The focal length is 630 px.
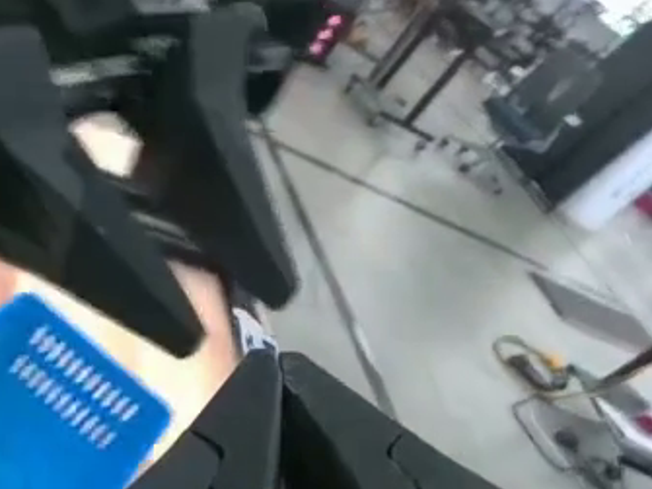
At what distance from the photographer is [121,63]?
0.17 meters

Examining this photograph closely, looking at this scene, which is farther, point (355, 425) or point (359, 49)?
point (359, 49)

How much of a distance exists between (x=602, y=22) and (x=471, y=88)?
38.99 inches

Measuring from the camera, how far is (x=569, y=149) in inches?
216.85

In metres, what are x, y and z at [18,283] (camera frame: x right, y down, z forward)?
(-0.216, 0.027, 0.415)

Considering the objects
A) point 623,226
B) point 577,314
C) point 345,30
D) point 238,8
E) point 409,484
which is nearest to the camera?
point 409,484

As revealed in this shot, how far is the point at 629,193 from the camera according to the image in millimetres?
5434

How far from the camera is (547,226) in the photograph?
5.34 meters

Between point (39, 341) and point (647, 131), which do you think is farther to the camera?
point (647, 131)

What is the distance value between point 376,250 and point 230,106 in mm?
2930

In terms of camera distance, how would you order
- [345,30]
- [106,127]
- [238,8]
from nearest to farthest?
[238,8], [106,127], [345,30]

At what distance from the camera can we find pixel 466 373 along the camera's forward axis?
274.6cm

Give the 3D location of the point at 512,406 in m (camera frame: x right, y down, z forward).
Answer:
(0.769, 0.681, 2.795)

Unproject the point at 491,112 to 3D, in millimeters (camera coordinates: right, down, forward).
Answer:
(1255, -1028, 5242)

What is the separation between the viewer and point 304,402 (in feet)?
0.28

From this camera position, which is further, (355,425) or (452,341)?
(452,341)

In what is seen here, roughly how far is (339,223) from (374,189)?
645 mm

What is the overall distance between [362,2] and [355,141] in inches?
48.27

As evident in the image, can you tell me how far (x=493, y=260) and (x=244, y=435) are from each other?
4.05 meters

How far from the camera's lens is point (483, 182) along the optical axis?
517.0 cm

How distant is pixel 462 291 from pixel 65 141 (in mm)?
3345

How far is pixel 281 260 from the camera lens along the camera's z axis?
5.77 inches

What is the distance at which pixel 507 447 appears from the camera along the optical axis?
99.58 inches
